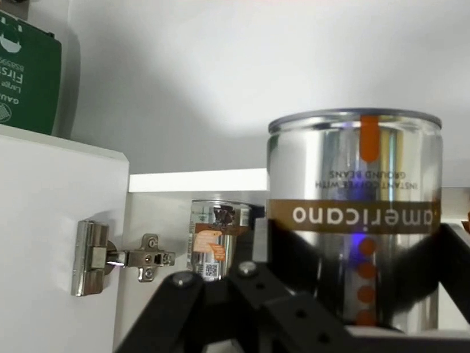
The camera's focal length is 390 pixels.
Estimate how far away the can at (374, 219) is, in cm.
15.2
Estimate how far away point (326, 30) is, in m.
0.603
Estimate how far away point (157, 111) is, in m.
0.800
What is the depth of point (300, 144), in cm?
14.9
